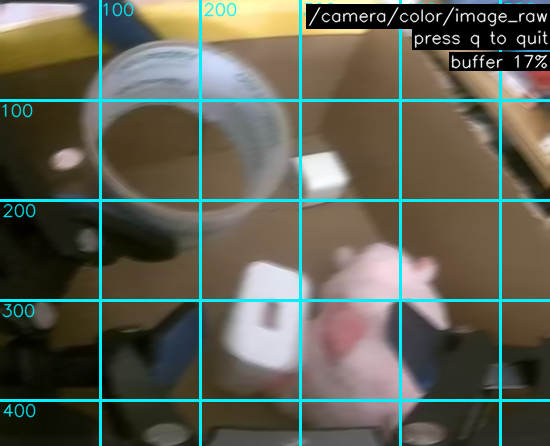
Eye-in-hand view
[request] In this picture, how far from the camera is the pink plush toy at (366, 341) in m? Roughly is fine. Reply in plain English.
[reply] It's 0.16m away.
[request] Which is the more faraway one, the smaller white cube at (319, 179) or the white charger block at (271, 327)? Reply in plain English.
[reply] I think the smaller white cube.
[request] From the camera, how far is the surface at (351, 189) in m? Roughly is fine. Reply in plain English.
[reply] 0.29m or so.
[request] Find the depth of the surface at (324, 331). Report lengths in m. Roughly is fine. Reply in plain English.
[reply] 0.17m from the camera.
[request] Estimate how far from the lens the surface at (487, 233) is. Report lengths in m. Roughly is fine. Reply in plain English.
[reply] I'd estimate 0.19m.
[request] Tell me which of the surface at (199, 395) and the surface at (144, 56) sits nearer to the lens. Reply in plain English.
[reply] It's the surface at (144, 56).
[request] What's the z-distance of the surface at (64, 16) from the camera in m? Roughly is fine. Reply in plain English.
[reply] About 0.15m from the camera.
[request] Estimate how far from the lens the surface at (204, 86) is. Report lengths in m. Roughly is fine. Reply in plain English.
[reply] Estimated at 0.19m.
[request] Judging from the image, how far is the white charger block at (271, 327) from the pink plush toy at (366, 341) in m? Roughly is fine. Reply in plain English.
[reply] They're about 0.04m apart.
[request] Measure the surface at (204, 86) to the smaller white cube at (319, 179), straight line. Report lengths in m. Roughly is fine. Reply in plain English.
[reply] Close to 0.10m.
